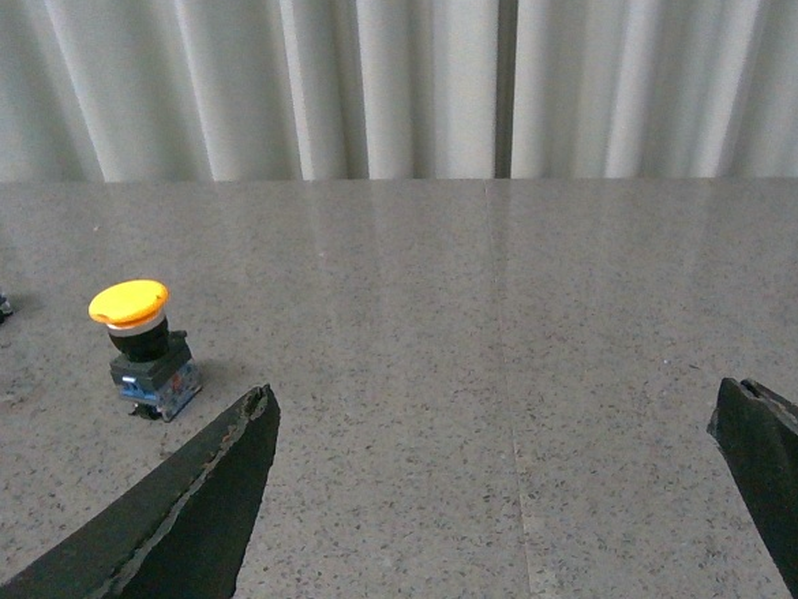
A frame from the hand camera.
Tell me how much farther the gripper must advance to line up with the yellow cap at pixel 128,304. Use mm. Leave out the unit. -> 165
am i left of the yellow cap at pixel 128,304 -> No.
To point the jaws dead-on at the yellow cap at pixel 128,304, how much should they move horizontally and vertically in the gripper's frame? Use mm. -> 172 left, 86 down
